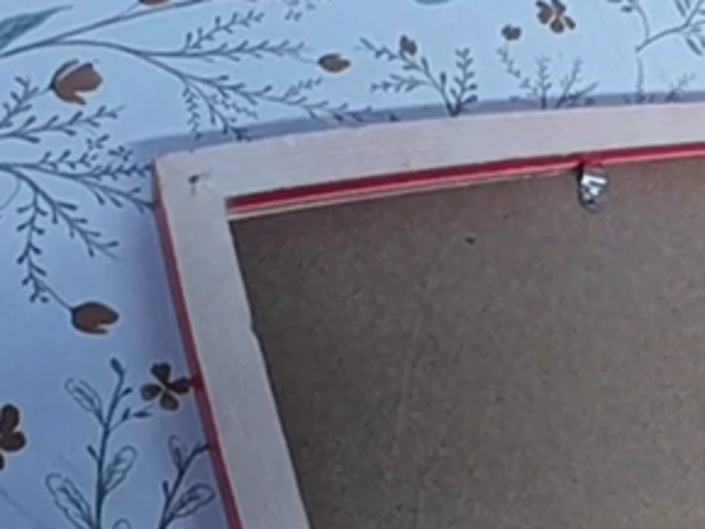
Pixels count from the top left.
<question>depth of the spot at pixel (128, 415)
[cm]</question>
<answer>That's 20.0 cm.</answer>
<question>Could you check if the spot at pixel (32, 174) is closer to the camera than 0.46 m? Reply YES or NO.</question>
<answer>YES.</answer>
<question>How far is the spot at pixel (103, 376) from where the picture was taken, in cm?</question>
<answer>It's roughly 20.2 cm from the lens.</answer>
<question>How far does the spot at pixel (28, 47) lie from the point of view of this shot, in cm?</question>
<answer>I'd estimate 23.6 cm.</answer>
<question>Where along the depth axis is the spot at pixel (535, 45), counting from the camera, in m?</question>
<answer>I'd estimate 0.286 m.</answer>
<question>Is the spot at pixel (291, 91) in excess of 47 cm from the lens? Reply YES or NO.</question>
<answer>NO.</answer>
